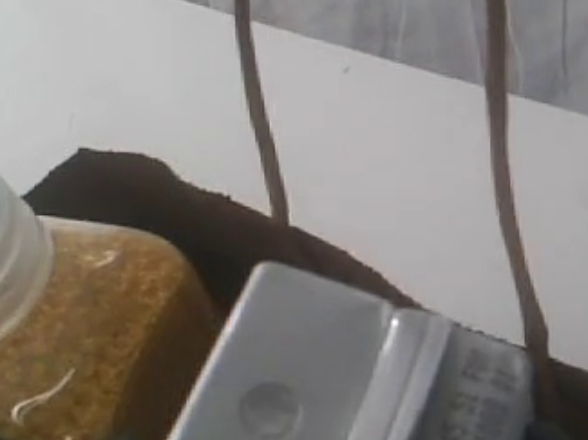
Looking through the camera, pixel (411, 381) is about 9.6 centimetres away.
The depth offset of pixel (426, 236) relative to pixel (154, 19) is -23.0 centimetres.
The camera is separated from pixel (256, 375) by 9.8 centimetres.
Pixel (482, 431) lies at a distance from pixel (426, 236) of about 45.9 centimetres.
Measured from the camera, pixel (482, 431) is 9.5 centimetres away.
